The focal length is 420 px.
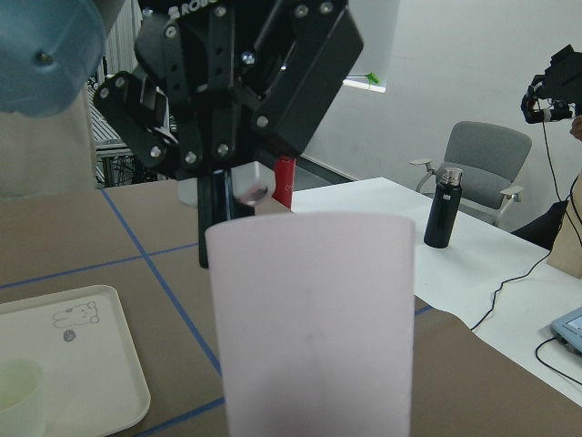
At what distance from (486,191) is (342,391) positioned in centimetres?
242.9

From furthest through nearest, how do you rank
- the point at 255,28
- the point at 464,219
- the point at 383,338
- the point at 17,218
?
1. the point at 464,219
2. the point at 17,218
3. the point at 255,28
4. the point at 383,338

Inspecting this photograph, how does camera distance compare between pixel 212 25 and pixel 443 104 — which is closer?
pixel 212 25

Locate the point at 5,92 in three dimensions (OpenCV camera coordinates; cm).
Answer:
(-15.2, -6.6, 22.1)

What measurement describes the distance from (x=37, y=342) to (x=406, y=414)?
24.46 inches

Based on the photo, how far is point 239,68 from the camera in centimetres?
19.5

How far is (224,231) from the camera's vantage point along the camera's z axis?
0.151 metres

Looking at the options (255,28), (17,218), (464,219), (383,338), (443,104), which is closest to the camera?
(383,338)

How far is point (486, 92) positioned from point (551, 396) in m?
2.359

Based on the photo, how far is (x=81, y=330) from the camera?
64.0 cm

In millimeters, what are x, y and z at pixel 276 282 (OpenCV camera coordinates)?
(-5, 22, 143)

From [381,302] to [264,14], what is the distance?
0.461ft

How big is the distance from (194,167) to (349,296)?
10.9cm

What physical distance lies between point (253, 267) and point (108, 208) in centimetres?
99.9

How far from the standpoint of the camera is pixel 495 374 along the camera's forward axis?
0.627 m

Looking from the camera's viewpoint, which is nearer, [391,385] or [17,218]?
[391,385]

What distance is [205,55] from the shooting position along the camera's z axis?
0.214 meters

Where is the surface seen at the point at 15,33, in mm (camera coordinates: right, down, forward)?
(-134, -89, 202)

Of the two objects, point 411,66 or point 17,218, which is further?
point 411,66

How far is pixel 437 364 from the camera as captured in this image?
2.083 feet

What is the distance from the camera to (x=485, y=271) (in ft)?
3.651

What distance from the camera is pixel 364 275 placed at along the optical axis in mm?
136

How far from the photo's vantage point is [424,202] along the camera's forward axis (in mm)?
1517
